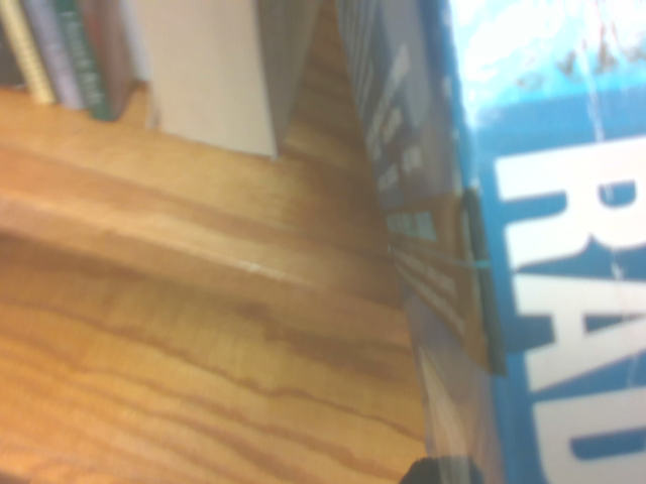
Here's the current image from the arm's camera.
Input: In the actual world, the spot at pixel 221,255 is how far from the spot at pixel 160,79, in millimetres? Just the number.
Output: 61
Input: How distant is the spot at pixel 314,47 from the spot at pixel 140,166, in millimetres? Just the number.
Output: 99
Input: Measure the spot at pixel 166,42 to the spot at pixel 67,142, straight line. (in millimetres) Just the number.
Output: 48
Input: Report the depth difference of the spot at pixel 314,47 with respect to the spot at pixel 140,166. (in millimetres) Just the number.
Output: 58
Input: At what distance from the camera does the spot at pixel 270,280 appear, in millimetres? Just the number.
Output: 191
